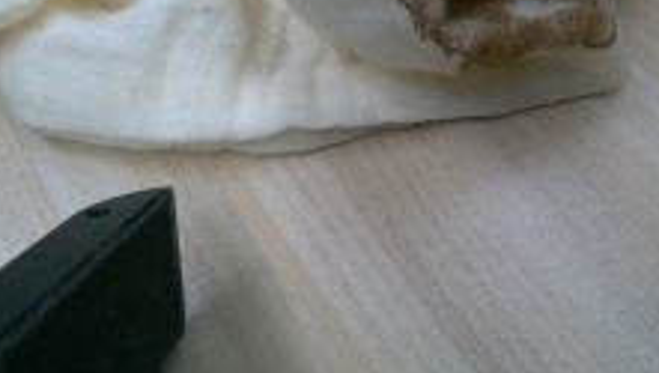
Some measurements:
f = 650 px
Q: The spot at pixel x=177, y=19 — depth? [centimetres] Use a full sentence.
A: Along the camera's viewing axis, the spot at pixel x=177, y=19 is 11.2 centimetres out.
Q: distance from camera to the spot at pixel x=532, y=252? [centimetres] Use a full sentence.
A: From where the picture was taken, the spot at pixel x=532, y=252 is about 10.0 centimetres away.
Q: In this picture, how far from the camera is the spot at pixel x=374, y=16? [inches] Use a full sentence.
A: The camera is separated from the spot at pixel x=374, y=16 by 3.3 inches.
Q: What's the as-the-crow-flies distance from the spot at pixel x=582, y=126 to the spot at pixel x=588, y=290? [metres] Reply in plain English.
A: Straight-line distance, the spot at pixel x=582, y=126 to the spot at pixel x=588, y=290: 0.030 metres.
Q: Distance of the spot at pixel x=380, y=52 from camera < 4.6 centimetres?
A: No.
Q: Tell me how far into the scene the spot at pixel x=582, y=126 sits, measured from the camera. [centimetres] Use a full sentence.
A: Seen from the camera, the spot at pixel x=582, y=126 lies at a depth of 10.8 centimetres.
